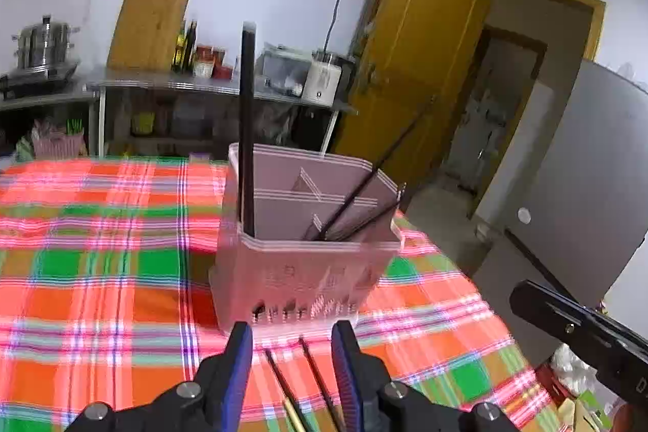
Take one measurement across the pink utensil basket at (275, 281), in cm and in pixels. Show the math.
Actual span ≈ 16.8 cm
Opposite edges: (294, 334), (321, 156)
Span in pixels = √((321 − 294)² + (334 − 156)²) = 180 px
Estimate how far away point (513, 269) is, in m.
0.946
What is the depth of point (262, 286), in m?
0.235
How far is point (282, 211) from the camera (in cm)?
24.8
